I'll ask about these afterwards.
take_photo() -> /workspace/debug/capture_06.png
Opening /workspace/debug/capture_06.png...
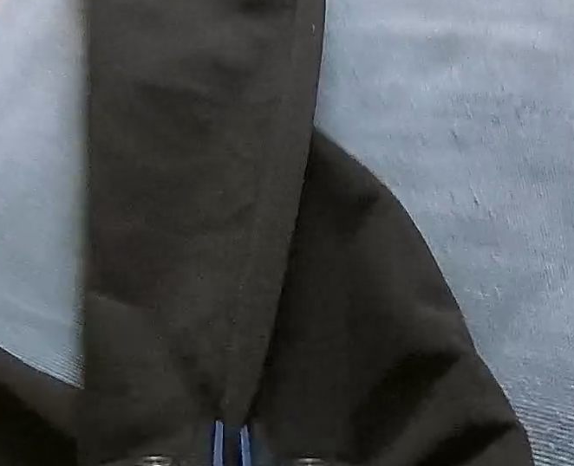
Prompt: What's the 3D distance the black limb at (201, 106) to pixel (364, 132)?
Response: approximately 67 millimeters

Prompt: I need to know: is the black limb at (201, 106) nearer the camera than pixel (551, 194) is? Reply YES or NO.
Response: NO

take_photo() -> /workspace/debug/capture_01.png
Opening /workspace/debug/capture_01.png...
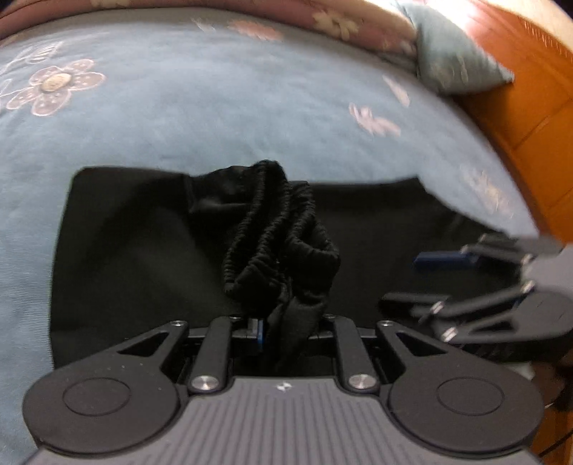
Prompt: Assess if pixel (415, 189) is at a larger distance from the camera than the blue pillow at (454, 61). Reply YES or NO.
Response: NO

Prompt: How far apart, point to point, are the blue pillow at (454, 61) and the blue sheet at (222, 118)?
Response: approximately 932 millimeters

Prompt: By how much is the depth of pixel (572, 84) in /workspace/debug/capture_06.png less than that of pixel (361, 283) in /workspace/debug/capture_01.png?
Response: 32 millimeters

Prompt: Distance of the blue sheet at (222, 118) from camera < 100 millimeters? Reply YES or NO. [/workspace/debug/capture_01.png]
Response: NO

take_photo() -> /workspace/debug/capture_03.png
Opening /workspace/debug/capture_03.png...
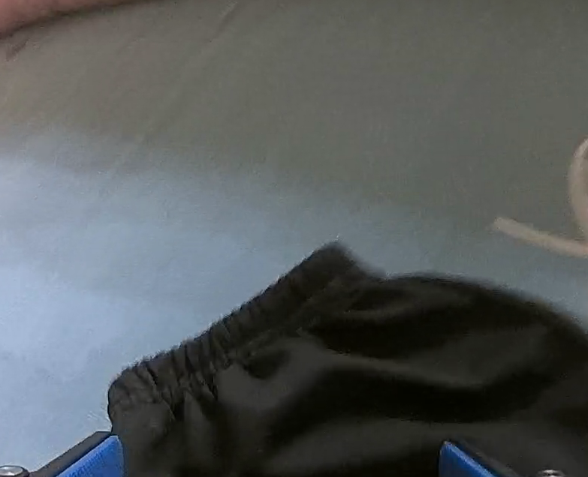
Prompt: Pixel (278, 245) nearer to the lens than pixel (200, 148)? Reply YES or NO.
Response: YES

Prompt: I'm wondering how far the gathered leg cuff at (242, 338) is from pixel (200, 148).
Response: approximately 141 millimeters

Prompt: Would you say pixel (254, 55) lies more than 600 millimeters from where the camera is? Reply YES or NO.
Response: NO

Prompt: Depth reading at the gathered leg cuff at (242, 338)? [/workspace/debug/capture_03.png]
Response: approximately 188 millimeters

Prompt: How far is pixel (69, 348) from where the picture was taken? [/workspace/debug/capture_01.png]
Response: approximately 129 millimeters

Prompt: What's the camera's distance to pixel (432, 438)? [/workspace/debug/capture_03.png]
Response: approximately 138 millimeters

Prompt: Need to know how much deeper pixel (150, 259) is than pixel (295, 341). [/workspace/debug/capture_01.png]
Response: approximately 81 millimeters

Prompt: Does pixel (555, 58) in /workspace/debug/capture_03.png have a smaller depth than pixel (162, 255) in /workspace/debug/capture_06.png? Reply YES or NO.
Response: NO

